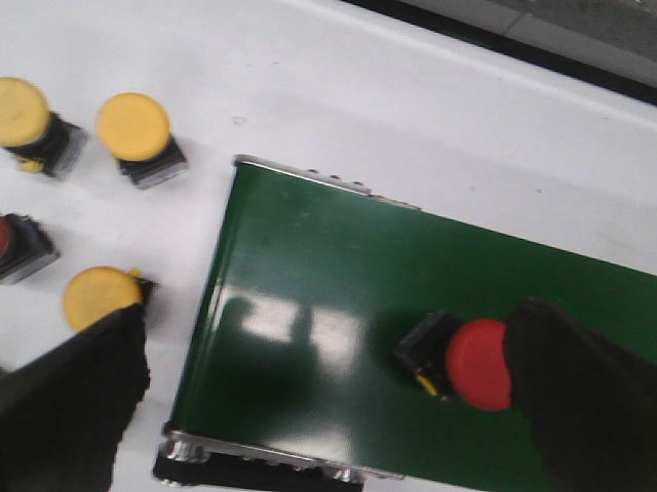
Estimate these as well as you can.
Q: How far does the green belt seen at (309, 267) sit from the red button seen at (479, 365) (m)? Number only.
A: 0.108
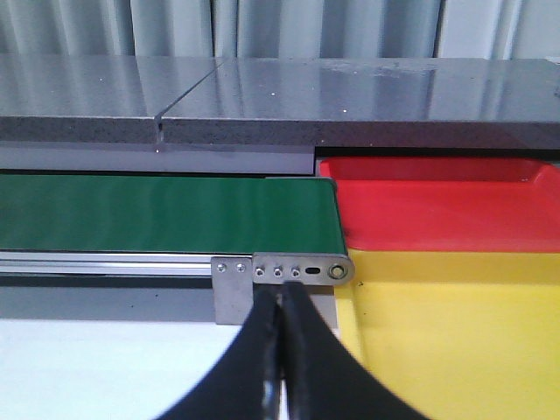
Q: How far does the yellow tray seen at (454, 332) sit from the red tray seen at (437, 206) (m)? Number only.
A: 0.235
